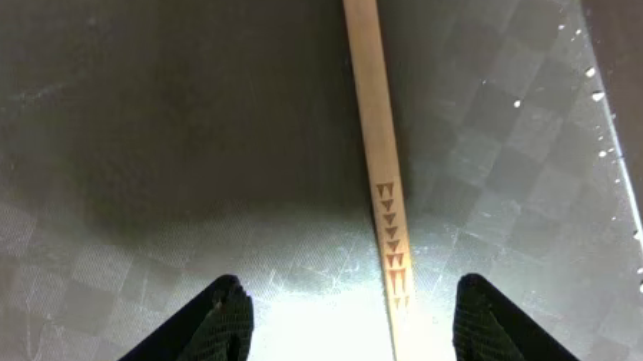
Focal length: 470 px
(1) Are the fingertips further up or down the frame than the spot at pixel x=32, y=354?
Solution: up
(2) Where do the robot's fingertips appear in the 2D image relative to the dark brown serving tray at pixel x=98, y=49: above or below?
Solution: below
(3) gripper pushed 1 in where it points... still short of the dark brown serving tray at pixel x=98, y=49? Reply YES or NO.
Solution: YES
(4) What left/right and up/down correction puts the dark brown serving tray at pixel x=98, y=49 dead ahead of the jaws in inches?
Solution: left: 2.3 / up: 1.7
